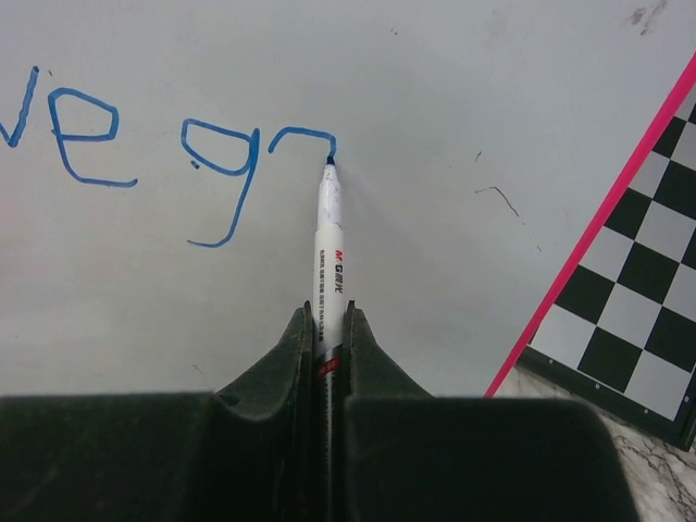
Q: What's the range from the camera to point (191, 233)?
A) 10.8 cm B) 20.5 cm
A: B) 20.5 cm
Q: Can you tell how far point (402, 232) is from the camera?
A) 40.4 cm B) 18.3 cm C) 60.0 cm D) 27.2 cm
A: B) 18.3 cm
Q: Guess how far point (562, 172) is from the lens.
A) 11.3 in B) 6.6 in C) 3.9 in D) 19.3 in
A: B) 6.6 in
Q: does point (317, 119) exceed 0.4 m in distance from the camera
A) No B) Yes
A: A) No
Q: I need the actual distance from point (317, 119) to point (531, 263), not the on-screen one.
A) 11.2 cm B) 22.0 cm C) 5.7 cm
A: A) 11.2 cm
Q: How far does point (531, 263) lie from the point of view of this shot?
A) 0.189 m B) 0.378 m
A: A) 0.189 m
